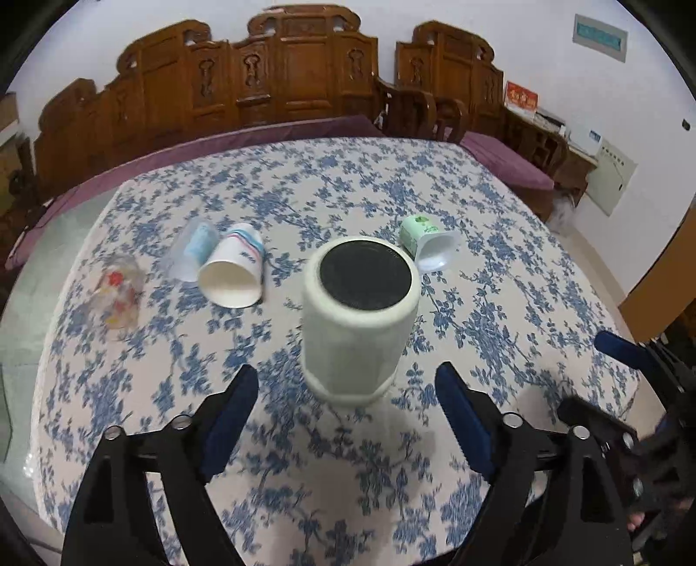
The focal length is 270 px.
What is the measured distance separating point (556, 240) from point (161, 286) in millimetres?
719

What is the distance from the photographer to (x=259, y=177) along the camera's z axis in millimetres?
468

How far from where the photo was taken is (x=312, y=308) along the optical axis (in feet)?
0.46

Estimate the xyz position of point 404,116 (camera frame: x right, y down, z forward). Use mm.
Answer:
(209, -659, 811)

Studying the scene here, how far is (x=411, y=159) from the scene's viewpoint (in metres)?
0.57

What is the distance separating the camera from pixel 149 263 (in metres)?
0.32

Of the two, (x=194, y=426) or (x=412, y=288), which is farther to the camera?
(x=412, y=288)

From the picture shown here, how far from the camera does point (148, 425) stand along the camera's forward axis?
0.19m

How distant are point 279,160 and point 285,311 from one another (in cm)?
40.1

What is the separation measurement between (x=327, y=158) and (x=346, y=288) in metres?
0.49

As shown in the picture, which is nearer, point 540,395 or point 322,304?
point 322,304

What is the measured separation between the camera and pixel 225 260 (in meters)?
0.24

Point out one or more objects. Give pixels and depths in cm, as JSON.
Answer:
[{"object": "flowered tablecloth", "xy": [500, 304], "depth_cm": 31.4}, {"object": "pale green tumbler", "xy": [415, 233], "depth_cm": 31.8}]

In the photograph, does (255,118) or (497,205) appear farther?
(255,118)

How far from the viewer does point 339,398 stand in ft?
0.70

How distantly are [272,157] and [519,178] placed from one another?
0.96 m

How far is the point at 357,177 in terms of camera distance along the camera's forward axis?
1.590 ft

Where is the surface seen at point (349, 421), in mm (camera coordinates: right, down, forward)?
(2, 113, 223)
